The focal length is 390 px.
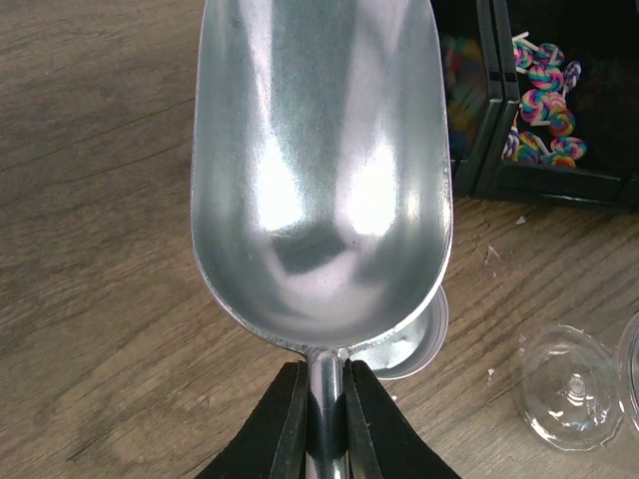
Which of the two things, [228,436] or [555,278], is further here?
[555,278]

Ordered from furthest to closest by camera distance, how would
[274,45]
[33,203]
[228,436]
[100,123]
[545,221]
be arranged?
[545,221], [100,123], [33,203], [228,436], [274,45]

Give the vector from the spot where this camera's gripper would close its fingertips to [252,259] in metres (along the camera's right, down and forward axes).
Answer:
(-0.022, -0.030, 0.022)

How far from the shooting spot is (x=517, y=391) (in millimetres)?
256

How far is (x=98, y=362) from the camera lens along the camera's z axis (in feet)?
0.754

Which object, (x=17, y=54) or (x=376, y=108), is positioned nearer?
(x=376, y=108)

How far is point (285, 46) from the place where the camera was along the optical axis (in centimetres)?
11.9

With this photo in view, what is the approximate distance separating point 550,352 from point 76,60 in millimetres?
407

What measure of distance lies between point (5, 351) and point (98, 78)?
7.84 inches

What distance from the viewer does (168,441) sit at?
22.1 cm

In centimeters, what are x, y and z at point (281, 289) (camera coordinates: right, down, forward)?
(-1.2, 1.4, 11.3)

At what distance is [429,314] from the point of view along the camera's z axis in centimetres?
26.3

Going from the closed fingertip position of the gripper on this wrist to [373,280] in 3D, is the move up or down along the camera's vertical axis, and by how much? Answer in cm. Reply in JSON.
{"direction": "up", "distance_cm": 2.3}

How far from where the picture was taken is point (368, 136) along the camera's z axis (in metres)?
0.123

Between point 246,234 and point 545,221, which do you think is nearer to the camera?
point 246,234

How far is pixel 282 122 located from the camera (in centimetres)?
12.4

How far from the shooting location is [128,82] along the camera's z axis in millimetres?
293

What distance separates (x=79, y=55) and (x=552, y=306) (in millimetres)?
399

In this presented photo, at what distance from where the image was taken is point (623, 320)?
282 mm

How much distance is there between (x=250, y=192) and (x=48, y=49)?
0.284 metres

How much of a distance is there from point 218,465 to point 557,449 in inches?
10.76

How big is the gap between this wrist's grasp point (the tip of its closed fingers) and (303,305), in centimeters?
2.4

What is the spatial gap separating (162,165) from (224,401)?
0.541 ft

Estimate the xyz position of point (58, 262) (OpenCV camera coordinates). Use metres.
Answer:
(-0.168, 0.013, 0.245)

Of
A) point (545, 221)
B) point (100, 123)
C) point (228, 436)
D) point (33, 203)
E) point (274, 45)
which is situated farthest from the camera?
point (545, 221)

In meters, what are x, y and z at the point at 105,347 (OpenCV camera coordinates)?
(-0.131, 0.063, 0.233)

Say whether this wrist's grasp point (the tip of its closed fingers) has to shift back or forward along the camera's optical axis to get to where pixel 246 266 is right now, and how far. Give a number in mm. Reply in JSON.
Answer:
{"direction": "forward", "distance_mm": 20}
